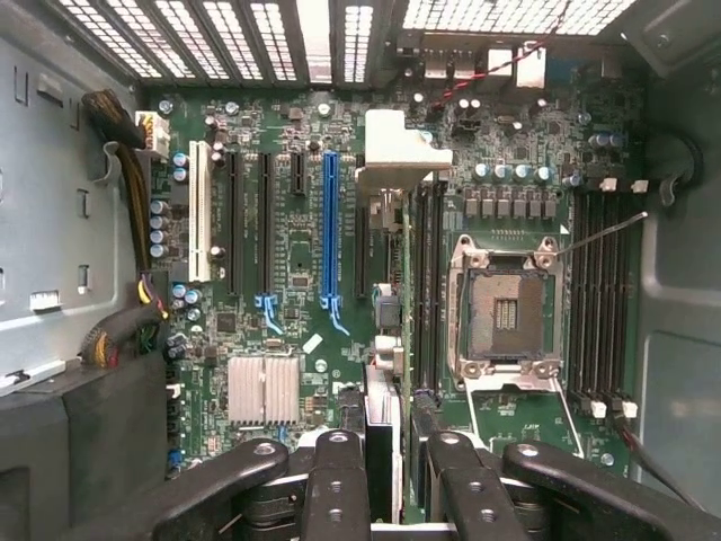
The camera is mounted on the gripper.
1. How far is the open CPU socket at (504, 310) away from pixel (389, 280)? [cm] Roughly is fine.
Roughly 8cm.
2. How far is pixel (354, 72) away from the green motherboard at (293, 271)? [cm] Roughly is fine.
Roughly 13cm.
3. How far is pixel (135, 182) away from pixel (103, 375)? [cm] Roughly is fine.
Roughly 12cm.
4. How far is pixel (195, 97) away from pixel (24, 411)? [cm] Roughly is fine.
Roughly 20cm.
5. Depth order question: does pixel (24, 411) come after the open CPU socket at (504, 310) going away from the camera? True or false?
False.
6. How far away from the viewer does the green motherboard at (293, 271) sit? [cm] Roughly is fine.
Roughly 29cm.
